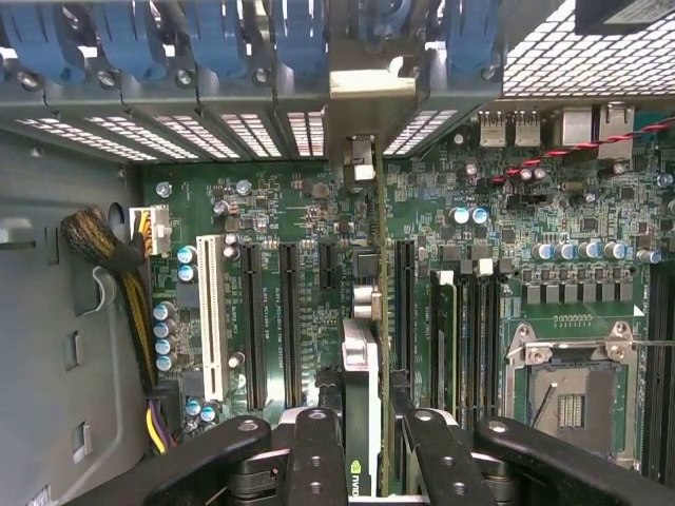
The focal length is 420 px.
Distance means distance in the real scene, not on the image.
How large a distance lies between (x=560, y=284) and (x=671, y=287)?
0.205 ft

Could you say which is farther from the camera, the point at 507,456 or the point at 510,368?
the point at 510,368

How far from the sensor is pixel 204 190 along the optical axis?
0.22 m

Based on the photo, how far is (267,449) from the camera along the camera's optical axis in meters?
0.10

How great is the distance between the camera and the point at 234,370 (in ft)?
0.74

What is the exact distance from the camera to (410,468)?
0.09 meters

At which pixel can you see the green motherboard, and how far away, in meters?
[263, 212], 0.221 meters

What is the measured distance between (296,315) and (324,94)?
0.14 m

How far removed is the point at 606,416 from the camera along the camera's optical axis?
0.23m

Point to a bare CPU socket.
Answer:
(575, 394)

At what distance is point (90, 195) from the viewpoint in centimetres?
17.8

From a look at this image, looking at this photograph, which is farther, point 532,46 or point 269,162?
point 269,162

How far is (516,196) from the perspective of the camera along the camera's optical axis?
21.9 cm

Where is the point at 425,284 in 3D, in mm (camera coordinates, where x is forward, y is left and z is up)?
(226, -49, -14)

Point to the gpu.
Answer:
(364, 336)

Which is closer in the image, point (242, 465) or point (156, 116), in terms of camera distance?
point (242, 465)

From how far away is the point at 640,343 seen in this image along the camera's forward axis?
0.733 feet

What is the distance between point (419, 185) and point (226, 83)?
135 mm

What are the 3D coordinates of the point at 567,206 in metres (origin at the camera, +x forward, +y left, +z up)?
(0.225, -0.127, 0.029)

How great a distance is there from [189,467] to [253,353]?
143 millimetres
